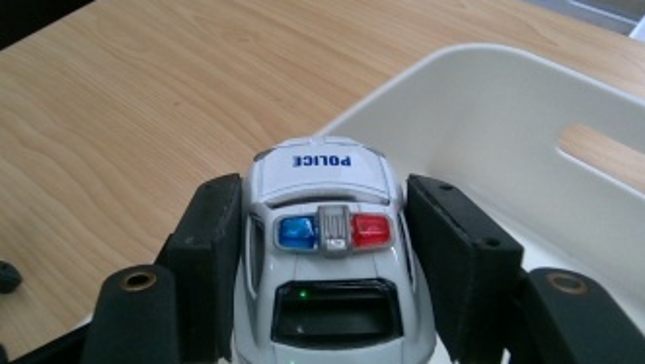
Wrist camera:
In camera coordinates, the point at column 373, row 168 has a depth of 99 millimeters.
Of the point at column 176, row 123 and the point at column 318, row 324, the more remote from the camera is the point at column 176, row 123.
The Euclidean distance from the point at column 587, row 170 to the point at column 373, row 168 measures 168 millimeters.
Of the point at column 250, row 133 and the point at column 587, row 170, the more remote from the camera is the point at column 250, row 133.
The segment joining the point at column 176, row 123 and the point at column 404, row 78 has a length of 179 millimeters.
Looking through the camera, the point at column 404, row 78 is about 195 millimeters away.
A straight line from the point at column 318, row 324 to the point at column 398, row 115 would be 149 millimeters long.
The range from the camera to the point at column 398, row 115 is 211 millimeters.
